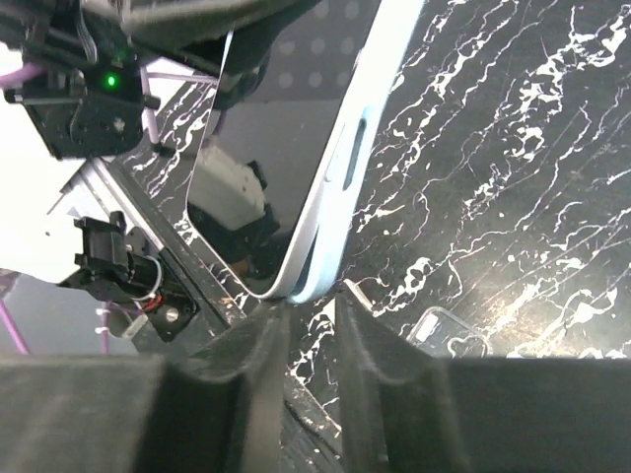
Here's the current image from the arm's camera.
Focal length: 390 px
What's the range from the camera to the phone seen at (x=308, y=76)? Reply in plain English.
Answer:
Looks like 10.7 centimeters.
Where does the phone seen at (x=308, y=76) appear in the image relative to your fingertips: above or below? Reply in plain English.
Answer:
In the image, the phone seen at (x=308, y=76) is above the fingertips.
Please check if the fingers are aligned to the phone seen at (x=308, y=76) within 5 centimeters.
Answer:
no
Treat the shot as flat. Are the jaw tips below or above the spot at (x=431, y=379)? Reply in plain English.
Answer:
The jaw tips appear above the spot at (x=431, y=379) in the shot.
